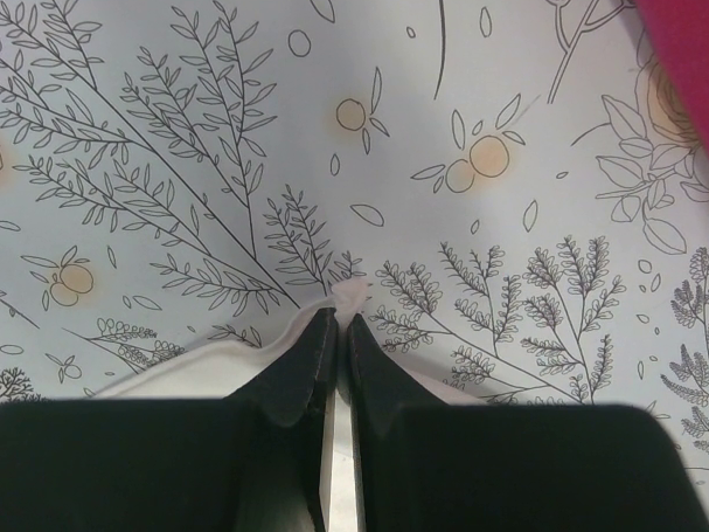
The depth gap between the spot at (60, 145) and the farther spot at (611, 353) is 47 mm.
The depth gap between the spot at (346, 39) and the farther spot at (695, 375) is 60 mm.
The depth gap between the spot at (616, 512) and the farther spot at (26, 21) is 80 mm.
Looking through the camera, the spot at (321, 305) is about 151 mm away.
